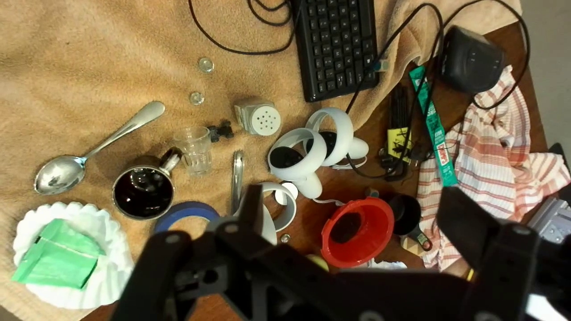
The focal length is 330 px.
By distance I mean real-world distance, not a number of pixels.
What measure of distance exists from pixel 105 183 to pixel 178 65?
0.200 m

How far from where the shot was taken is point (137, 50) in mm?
443

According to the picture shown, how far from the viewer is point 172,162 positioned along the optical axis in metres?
0.419

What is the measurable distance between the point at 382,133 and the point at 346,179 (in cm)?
11.0

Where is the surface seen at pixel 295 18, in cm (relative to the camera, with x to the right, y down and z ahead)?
(1.1, -21.6, 49.2)

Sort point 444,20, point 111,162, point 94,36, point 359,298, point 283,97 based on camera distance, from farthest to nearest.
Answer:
point 444,20, point 283,97, point 111,162, point 94,36, point 359,298

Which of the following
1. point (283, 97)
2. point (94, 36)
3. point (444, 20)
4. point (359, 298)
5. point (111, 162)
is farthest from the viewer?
point (444, 20)

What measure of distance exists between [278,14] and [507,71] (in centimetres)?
49.5

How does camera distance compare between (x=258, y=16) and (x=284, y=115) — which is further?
(x=284, y=115)

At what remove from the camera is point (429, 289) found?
0.086 m

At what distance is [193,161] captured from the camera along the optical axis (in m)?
0.470

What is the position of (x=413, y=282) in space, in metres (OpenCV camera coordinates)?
(0.034, 0.033, 0.089)

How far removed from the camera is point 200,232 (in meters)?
0.542

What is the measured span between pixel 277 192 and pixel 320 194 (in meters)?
0.076

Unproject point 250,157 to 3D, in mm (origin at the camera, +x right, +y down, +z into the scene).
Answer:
(-62, -7, 535)

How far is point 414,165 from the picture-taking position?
65.7cm

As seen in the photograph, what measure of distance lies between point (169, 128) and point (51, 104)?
0.481 feet

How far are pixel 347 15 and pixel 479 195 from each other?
1.444 feet

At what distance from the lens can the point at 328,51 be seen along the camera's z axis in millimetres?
511

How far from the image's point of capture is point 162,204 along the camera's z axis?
1.430 ft

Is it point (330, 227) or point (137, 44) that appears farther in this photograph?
point (330, 227)

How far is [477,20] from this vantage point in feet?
2.001

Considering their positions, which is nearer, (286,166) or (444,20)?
(286,166)
